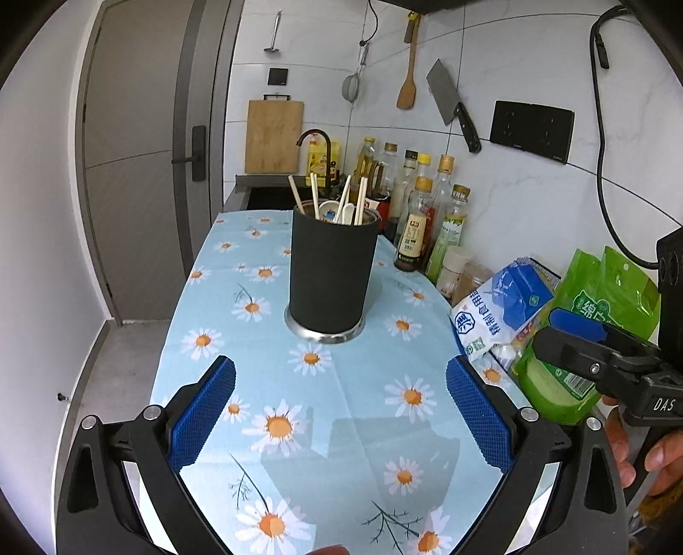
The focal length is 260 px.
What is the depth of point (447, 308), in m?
0.45
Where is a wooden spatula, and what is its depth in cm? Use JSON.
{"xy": [406, 97], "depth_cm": 61.3}
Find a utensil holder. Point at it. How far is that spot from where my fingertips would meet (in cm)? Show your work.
Where the fingertips would meet: pixel (342, 354), depth ~ 13.1 cm
Utensil holder: pixel (333, 257), depth ~ 29.0 cm
Forward = object depth - fingertip depth = 29.0 - 13.1 = 15.9 cm
Right of the fingertips ~ -1.1 cm
Down from the fingertips ~ -6.6 cm
Distance = sqrt(forward**2 + right**2 + down**2) = sqrt(15.9**2 + (-1.1)**2 + (-6.6)**2) = 17.3 cm
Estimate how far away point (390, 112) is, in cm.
73.8
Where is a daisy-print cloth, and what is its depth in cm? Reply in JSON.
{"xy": [349, 444], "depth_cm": 22.7}
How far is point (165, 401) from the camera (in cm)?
22.4
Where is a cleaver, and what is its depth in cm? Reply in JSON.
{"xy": [439, 81], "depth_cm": 46.1}
